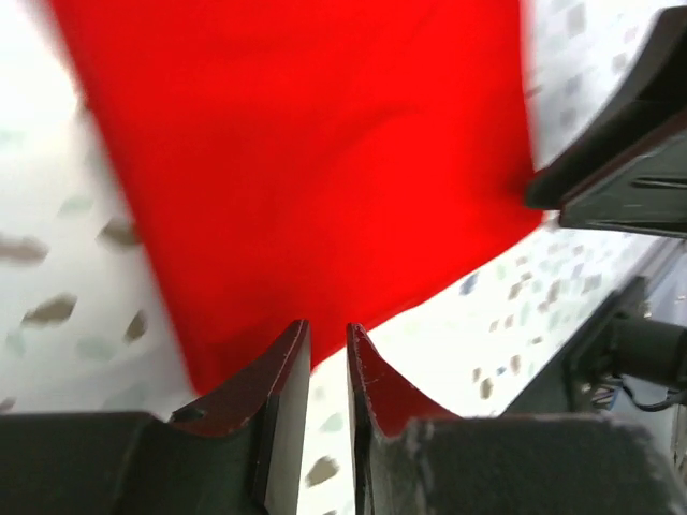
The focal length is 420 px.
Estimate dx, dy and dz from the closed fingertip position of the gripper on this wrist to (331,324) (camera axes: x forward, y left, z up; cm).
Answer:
(4.1, 0.1, -0.4)

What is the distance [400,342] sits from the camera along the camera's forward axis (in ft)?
0.762

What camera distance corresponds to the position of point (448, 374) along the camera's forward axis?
0.268m

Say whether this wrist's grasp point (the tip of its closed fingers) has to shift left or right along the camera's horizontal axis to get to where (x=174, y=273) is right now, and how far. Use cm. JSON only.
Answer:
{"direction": "left", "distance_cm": 5.2}

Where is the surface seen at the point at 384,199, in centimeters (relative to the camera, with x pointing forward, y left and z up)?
(19.6, -1.6, 2.9)

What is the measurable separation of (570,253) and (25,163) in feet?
1.238

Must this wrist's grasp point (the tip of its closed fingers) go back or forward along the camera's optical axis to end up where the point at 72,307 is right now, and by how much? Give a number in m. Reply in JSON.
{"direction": "back", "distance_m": 0.020}

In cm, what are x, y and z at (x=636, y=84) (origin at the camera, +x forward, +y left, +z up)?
(21.1, -14.6, 9.0)

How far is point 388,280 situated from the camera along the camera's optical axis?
205 mm

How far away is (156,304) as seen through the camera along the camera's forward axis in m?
0.144

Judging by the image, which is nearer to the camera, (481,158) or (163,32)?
(163,32)

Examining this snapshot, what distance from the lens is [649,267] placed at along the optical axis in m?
0.521

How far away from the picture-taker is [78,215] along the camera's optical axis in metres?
0.126

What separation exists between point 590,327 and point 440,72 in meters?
0.323

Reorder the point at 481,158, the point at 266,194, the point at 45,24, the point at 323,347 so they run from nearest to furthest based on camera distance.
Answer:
1. the point at 45,24
2. the point at 266,194
3. the point at 323,347
4. the point at 481,158

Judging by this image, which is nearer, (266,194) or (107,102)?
(107,102)

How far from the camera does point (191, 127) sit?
137 millimetres

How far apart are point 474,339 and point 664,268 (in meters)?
0.442

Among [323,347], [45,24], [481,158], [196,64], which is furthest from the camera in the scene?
[481,158]

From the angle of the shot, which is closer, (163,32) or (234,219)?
(163,32)

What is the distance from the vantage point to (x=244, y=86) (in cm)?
14.4

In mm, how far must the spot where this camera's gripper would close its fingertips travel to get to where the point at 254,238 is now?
44

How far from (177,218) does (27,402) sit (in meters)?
0.071

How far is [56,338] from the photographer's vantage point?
127 mm

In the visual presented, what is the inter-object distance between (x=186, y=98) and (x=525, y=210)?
0.219 m

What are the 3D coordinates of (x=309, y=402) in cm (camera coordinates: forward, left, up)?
(19.6, 1.9, -6.7)
